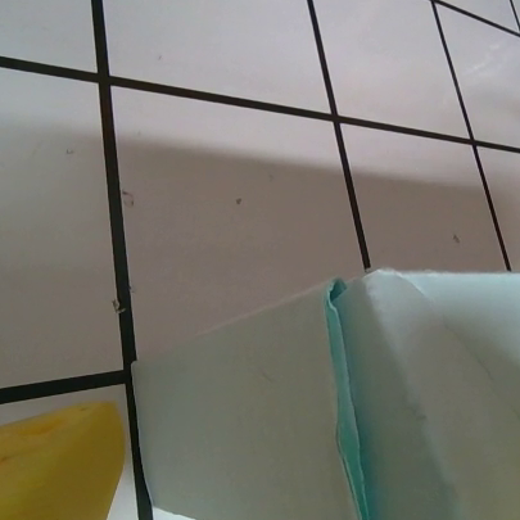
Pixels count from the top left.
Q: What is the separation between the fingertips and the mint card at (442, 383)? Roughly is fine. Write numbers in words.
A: three centimetres
